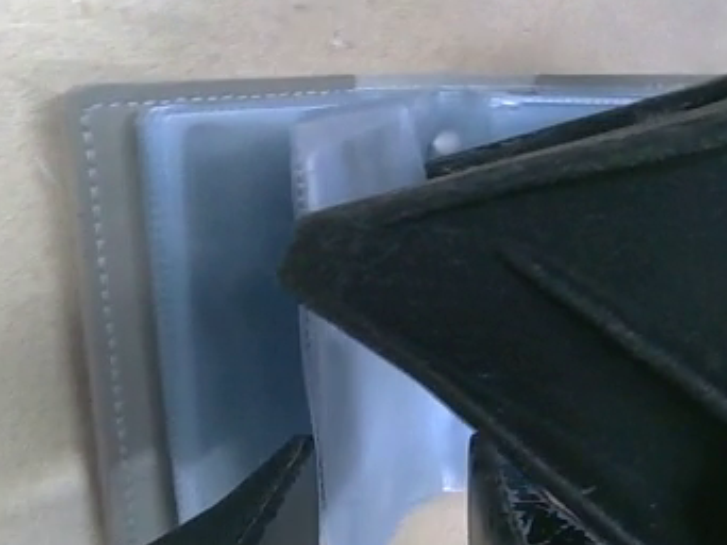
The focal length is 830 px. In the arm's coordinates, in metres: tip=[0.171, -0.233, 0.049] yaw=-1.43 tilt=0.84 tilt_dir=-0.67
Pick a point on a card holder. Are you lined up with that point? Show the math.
Card holder: at (111, 345)
Spot straight below the gripper: (291, 389)
Offset right in the image ≈ -0.035 m
Offset up in the image ≈ 0.017 m
Image right, in the arm's axes = (cos(yaw), sin(yaw)) = (cos(-1.43), sin(-1.43)) = (0.140, -0.990)
Image up, in the arm's axes = (-sin(yaw), cos(yaw)) = (0.990, 0.140)
Move = offset right * image right + offset up * image up = -0.035 * (0.140, -0.990) + 0.017 * (0.990, 0.140) = (0.012, 0.037) m
Goal = tip + move = (0.171, -0.233) + (0.012, 0.037) = (0.183, -0.196) m
Distance to move = sqrt(0.012^2 + 0.037^2) = 0.039 m
Lined up (within 0.02 m)? 0.039 >= 0.02, so no
